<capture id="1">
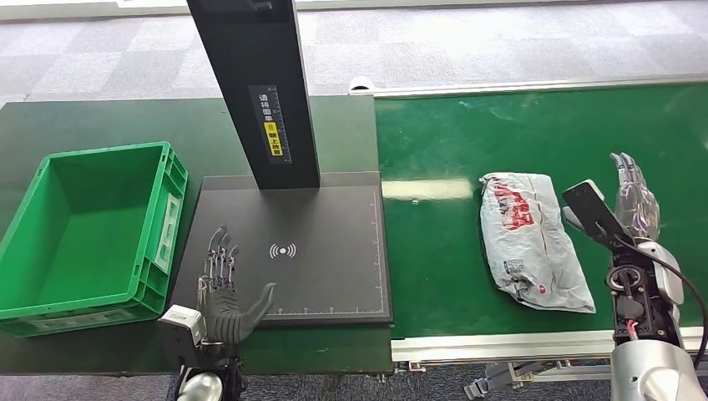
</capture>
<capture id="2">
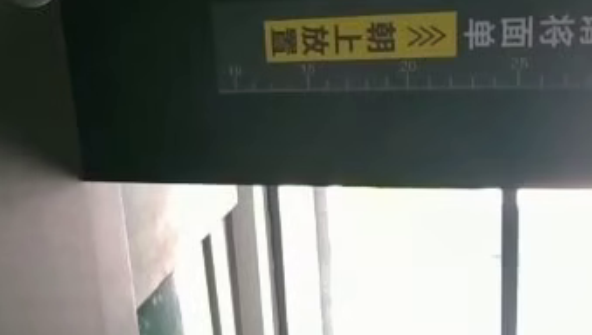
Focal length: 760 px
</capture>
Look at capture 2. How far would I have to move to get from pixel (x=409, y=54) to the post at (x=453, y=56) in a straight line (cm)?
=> ~2.0 centimeters
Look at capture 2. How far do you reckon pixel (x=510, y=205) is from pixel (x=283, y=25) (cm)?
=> ~263.2 centimeters
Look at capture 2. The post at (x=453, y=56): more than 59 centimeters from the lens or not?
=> no
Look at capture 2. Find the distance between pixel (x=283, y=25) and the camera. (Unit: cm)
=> ~39.2 centimeters
